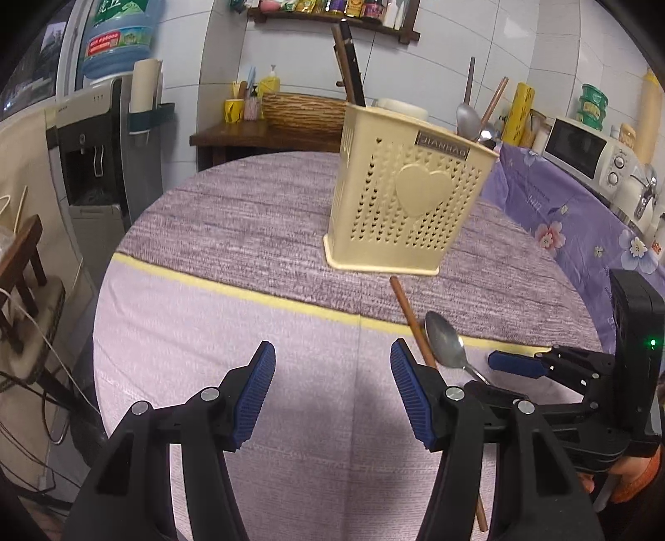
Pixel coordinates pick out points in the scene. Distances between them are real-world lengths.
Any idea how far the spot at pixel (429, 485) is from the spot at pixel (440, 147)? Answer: 246 mm
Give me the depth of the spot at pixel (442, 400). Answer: 74 mm
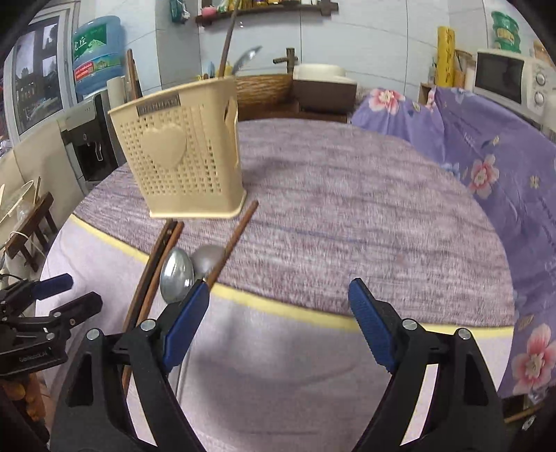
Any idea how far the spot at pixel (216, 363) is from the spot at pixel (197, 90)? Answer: 217 mm
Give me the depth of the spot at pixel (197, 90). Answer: 148 mm
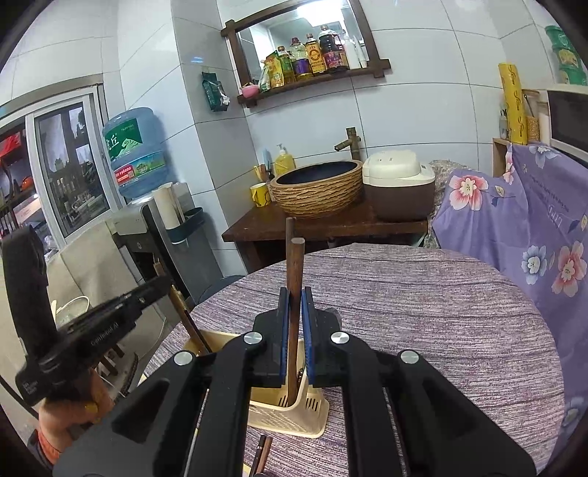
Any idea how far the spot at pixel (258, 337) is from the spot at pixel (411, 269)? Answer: 455 mm
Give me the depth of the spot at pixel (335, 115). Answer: 959 mm
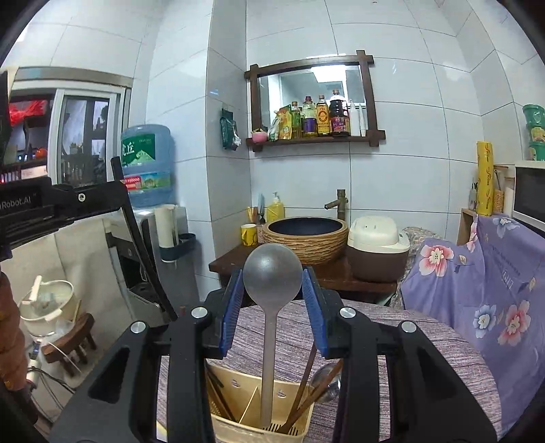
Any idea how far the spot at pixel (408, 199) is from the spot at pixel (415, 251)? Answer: 400 mm
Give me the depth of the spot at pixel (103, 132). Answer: 783 mm
